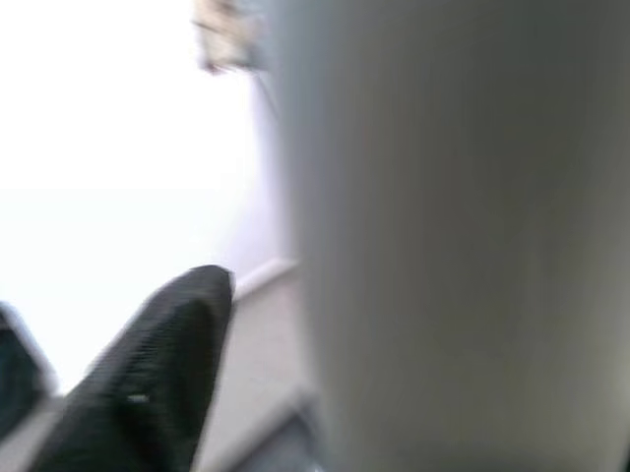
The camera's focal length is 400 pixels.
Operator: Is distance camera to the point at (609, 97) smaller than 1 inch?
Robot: no
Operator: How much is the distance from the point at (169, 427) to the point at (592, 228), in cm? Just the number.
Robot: 8.7
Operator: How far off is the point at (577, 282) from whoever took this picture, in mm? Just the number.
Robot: 83
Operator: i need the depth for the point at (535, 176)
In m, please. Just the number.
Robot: 0.076
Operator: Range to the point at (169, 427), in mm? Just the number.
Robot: 64
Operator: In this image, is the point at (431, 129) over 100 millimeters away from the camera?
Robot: no
